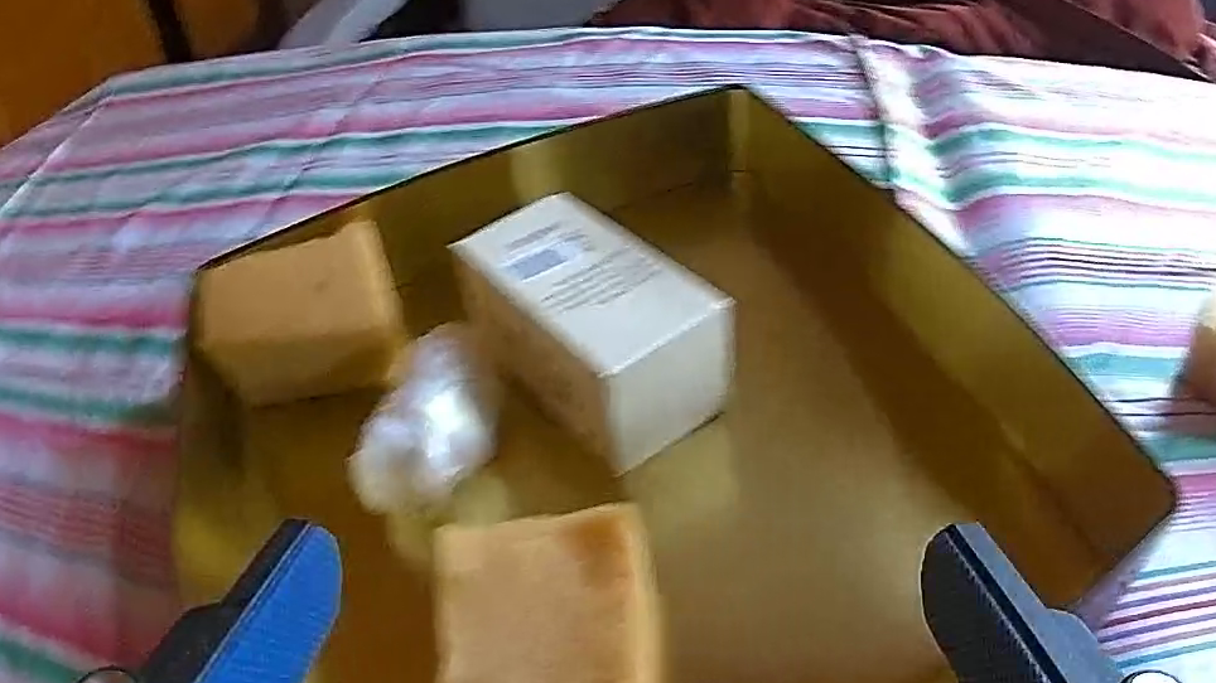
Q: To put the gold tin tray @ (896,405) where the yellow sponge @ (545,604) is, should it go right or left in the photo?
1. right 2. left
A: 2
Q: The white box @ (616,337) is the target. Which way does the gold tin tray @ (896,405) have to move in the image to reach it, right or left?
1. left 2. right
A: 1
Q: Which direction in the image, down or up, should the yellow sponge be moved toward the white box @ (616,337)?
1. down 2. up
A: 2
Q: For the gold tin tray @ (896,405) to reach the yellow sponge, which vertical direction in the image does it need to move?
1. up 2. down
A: 2
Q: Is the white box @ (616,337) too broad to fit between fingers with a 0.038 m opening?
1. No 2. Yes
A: 2
